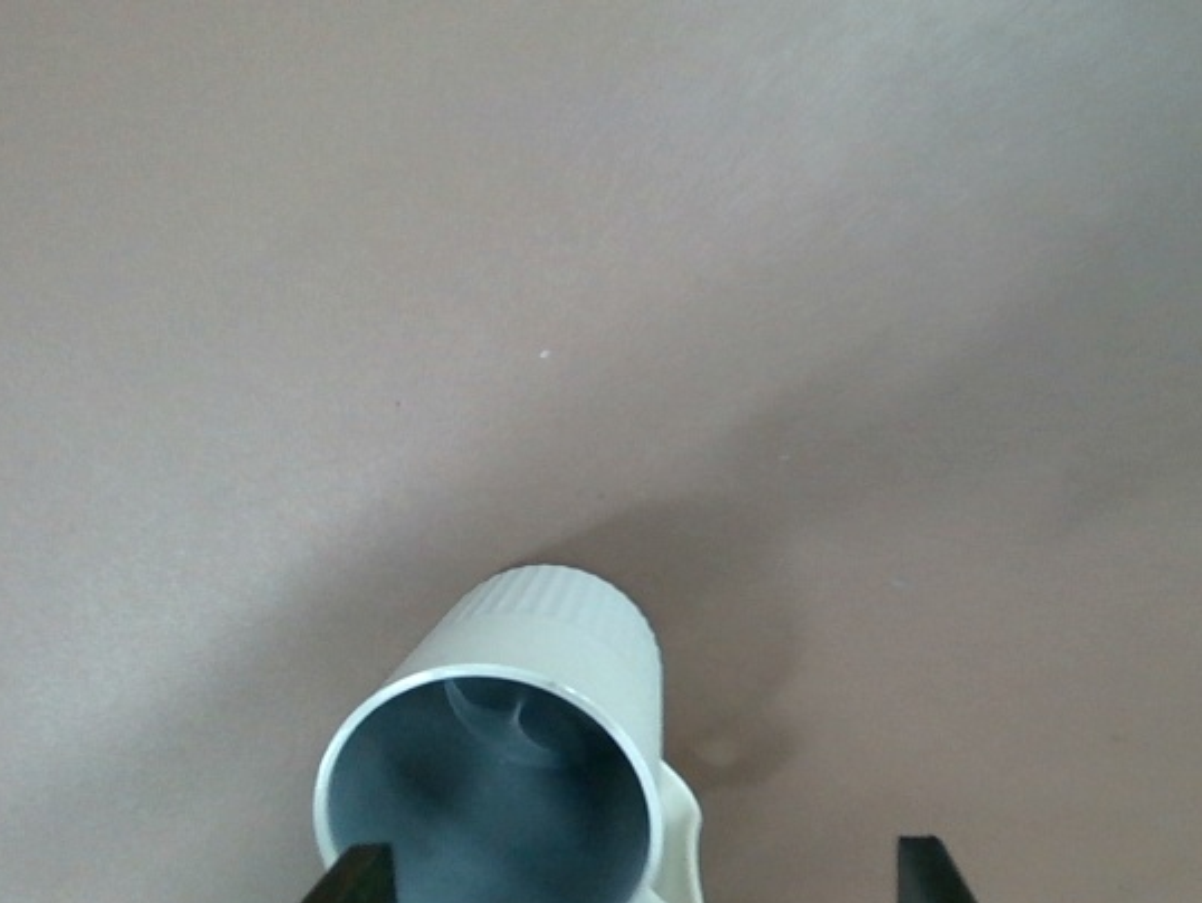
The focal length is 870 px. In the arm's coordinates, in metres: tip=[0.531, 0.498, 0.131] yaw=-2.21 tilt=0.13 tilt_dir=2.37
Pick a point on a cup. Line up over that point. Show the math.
Cup: pixel (528, 803)
Spot straight below the gripper: (659, 797)
Error right in the image ≈ -0.042 m
Error up in the image ≈ -0.035 m
Image right, in the arm's axes = (cos(yaw), sin(yaw)) = (cos(-2.21), sin(-2.21)) = (-0.597, -0.803)
Image up, in the arm's axes = (-sin(yaw), cos(yaw)) = (0.803, -0.597)
Move = error right * image right + error up * image up = -0.042 * (-0.597, -0.803) + (-0.035) * (0.803, -0.597) = (-0.003, 0.055) m
New position = tip + move = (0.531, 0.498) + (-0.003, 0.055) = (0.528, 0.553) m
Length of the move = sqrt((-0.003)^2 + 0.055^2) = 0.055 m
Lined up to begin with (within 0.02 m)? 0.055 >= 0.02, so no
